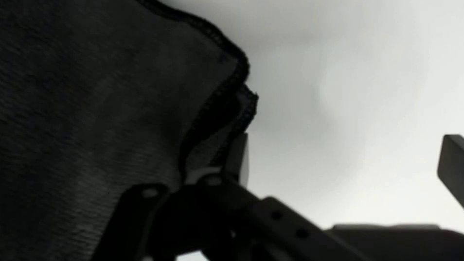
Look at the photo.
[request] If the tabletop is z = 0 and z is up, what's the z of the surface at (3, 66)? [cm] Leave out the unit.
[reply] 1.8
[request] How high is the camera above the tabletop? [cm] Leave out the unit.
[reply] 18.6
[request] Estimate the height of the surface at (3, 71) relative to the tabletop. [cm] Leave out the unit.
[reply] 1.9
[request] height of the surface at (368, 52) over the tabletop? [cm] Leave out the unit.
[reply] 0.0
